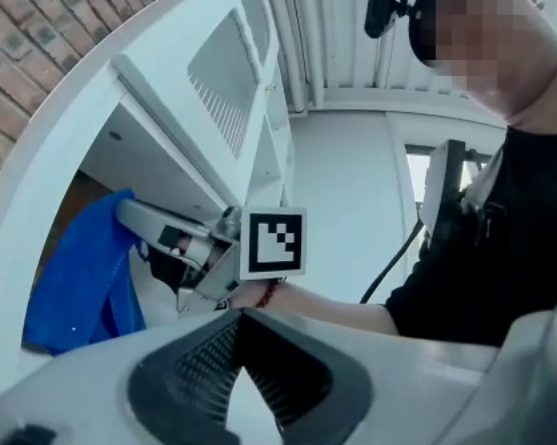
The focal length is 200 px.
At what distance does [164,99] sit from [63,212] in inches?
13.83

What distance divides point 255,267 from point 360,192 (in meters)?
1.447

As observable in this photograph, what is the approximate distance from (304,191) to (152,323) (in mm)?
1348

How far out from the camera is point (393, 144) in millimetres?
1564

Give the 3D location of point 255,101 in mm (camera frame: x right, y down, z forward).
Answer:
(-42, -262, 395)

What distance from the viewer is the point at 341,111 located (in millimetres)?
1770

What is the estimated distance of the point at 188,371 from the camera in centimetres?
5.9

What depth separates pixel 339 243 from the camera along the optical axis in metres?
1.341

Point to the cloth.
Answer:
[77, 275]

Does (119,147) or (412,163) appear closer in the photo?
(119,147)

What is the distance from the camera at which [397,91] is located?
1622 millimetres

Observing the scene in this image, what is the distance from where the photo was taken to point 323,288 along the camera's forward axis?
1248mm

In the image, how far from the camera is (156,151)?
0.184m

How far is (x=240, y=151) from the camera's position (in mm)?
344

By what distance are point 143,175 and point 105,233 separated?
114 mm

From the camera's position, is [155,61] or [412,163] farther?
[412,163]

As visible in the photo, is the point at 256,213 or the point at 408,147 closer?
the point at 256,213

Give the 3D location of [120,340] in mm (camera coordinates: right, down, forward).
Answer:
(-62, 51, 60)
